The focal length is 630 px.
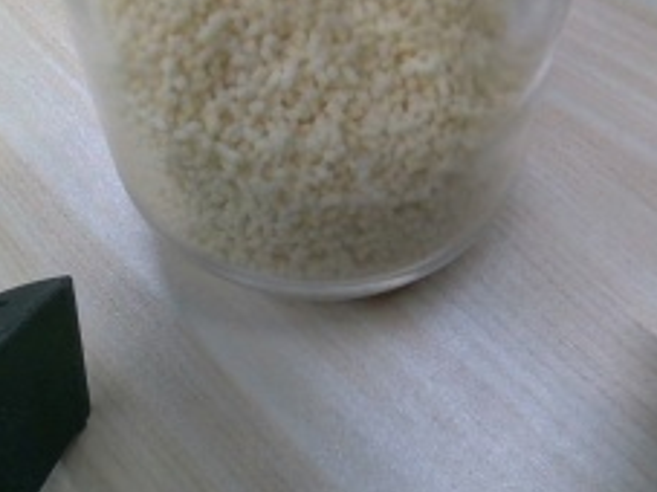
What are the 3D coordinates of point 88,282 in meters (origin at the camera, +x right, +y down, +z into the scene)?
(-0.054, 0.008, 0.141)

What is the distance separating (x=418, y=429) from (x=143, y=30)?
0.288ft

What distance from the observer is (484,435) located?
0.409 feet

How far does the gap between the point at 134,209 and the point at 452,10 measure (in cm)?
9.1

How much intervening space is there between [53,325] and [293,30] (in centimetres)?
5.2

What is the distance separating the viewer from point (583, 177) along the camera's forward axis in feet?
0.505

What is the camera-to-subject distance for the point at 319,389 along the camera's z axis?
0.129 metres

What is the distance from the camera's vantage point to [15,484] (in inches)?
3.02

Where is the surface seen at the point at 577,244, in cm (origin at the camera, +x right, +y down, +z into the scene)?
(5.8, 0.0, 14.5)

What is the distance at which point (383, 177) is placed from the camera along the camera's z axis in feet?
0.335

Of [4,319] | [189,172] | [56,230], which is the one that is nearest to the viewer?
[4,319]

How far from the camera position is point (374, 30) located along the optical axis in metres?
0.089

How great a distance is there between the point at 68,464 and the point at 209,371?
1.27 inches

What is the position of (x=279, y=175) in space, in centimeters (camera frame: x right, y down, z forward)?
(-0.8, -1.1, 10.1)

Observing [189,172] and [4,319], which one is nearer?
[4,319]

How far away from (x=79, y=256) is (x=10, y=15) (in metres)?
0.084

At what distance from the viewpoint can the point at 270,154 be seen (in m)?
0.098

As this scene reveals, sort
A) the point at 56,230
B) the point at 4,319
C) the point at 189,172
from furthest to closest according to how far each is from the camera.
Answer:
1. the point at 56,230
2. the point at 189,172
3. the point at 4,319

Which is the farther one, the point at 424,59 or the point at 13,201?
the point at 13,201

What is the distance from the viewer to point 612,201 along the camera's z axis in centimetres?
15.1

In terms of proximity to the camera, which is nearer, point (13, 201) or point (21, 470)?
point (21, 470)

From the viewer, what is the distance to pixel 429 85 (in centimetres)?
9.5

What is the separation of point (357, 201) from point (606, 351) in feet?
0.223
